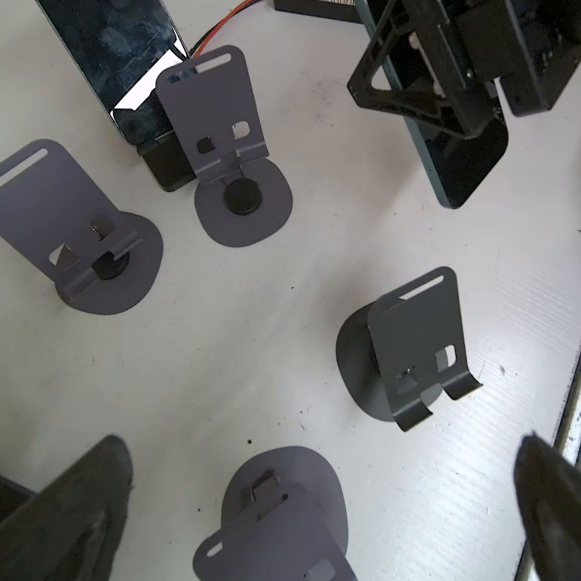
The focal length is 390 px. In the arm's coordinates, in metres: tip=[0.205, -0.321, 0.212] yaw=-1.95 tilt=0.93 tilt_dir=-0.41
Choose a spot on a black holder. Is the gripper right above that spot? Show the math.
Black holder: pixel (281, 540)
Where the gripper would land: (311, 446)
Error right in the picture ≈ -0.016 m
Error up in the picture ≈ -0.036 m
Picture right, in the arm's axes = (cos(yaw), sin(yaw)) = (cos(-1.95), sin(-1.95)) = (-0.370, -0.929)
Picture up, in the arm's axes = (-sin(yaw), cos(yaw)) = (0.929, -0.370)
Move = error right * picture right + error up * picture up = -0.016 * (-0.370, -0.929) + (-0.036) * (0.929, -0.370) = (-0.028, 0.028) m
New position = tip + move = (0.205, -0.321) + (-0.028, 0.028) = (0.177, -0.293) m
Distance to move = sqrt((-0.028)^2 + 0.028^2) = 0.040 m
Lined up (within 0.02 m)? 0.040 >= 0.02, so no
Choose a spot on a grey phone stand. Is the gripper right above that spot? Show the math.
Grey phone stand: pixel (96, 247)
Where the gripper would land: (311, 446)
Error right in the picture ≈ -0.150 m
Error up in the picture ≈ 0.115 m
Picture right, in the arm's axes = (cos(yaw), sin(yaw)) = (cos(-1.95), sin(-1.95)) = (-0.370, -0.929)
Picture up, in the arm's axes = (-sin(yaw), cos(yaw)) = (0.929, -0.370)
Move = error right * picture right + error up * picture up = -0.150 * (-0.370, -0.929) + 0.115 * (0.929, -0.370) = (0.162, 0.097) m
New position = tip + move = (0.205, -0.321) + (0.162, 0.097) = (0.367, -0.224) m
Distance to move = sqrt(0.162^2 + 0.097^2) = 0.189 m
Lined up (within 0.02 m)? 0.189 >= 0.02, so no
